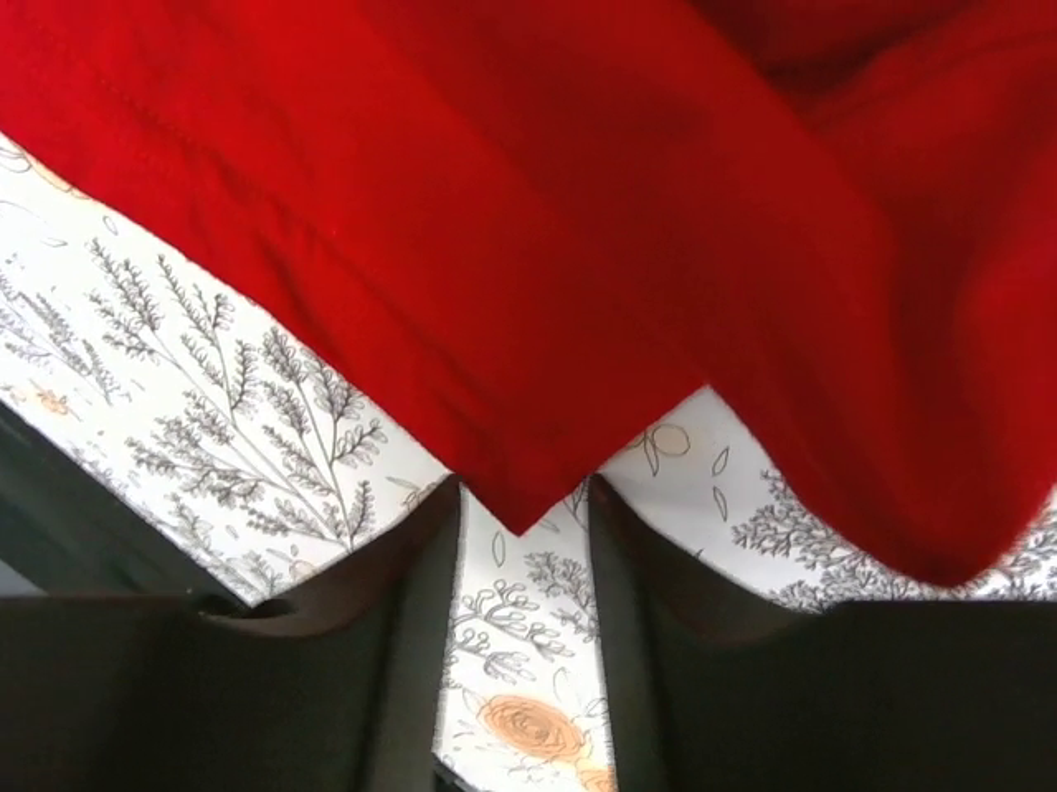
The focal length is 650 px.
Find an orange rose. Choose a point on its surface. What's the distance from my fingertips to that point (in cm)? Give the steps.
Where the fingertips would meet: pixel (523, 486), depth ≈ 14.9 cm
Orange rose: pixel (526, 725), depth ≈ 22.8 cm
Forward = object depth − fingertip depth = 22.8 − 14.9 = 7.9 cm
Right of the fingertips ≈ 0.0 cm
Down from the fingertips ≈ 9.5 cm
Straight-line distance = √(forward² + right² + down²) = √(7.9² + 0.0² + 9.5²) = 12.4 cm
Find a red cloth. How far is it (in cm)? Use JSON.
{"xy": [534, 215], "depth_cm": 11.2}
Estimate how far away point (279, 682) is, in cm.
4.8
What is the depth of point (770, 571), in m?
0.150
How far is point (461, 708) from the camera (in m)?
0.235
